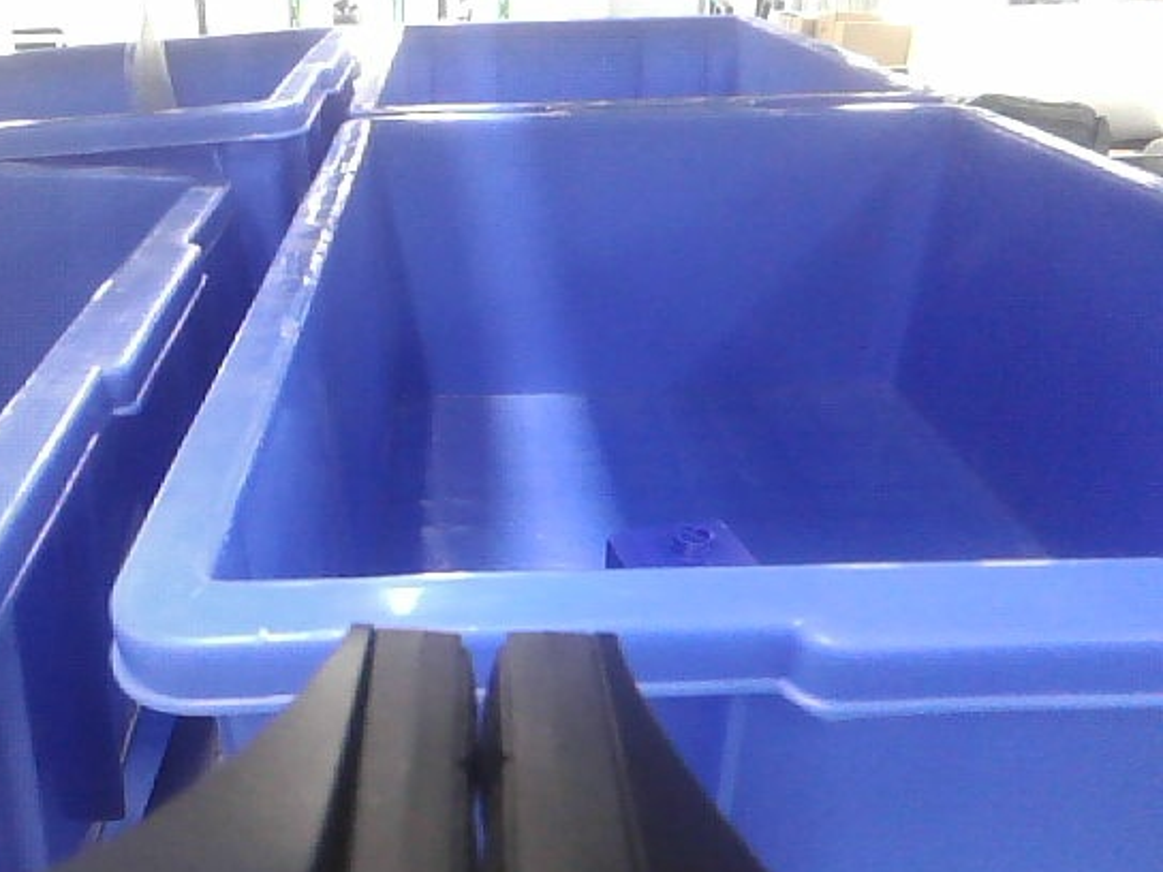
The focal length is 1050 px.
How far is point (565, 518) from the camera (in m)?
0.526
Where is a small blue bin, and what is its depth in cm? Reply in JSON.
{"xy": [708, 56], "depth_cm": 98.5}
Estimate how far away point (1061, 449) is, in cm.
47.5
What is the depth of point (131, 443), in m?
0.311
